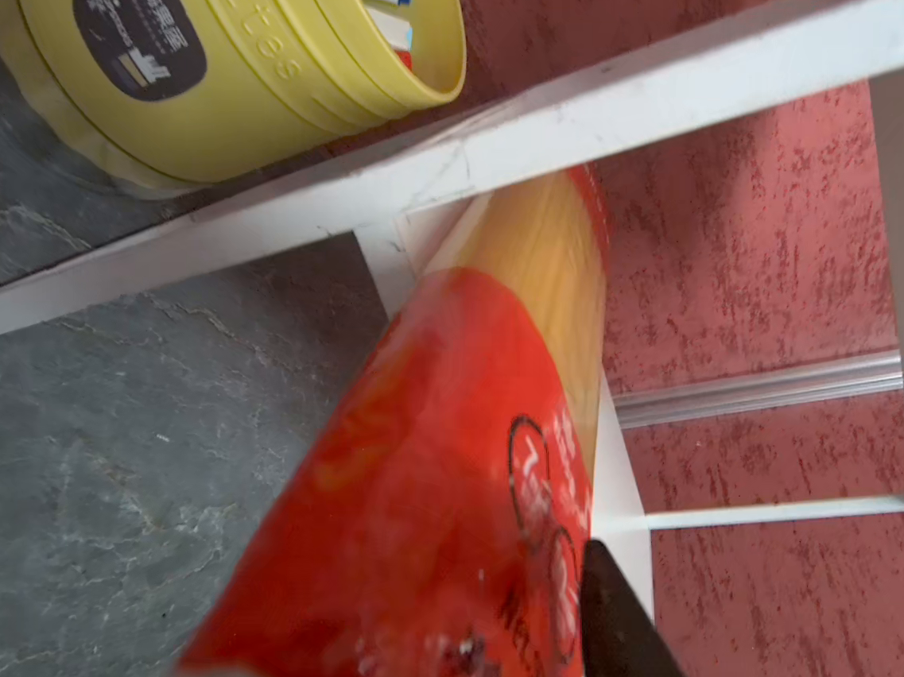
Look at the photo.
Under 2 cm from my fingertips to the red-ended spaghetti pack? True or false?
=> false
